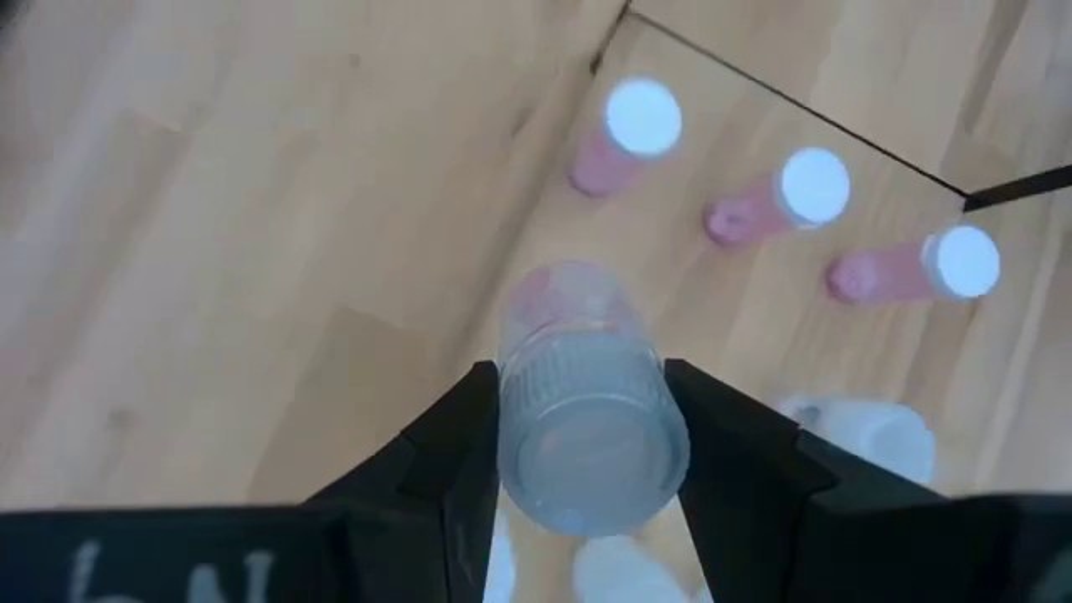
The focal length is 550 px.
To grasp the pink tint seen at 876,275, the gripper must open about 2.3 cm.
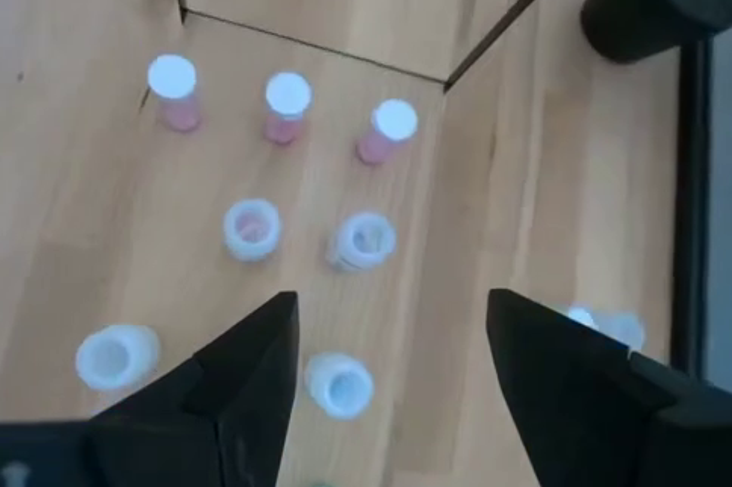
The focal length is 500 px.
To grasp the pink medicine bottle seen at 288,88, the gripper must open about 2.3 cm.
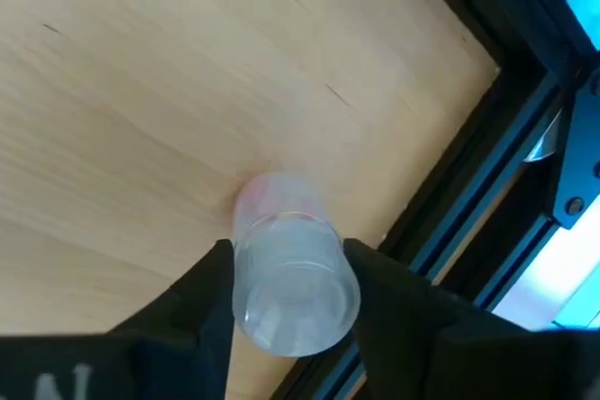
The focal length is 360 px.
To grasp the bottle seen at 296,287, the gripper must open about 2.8 cm.
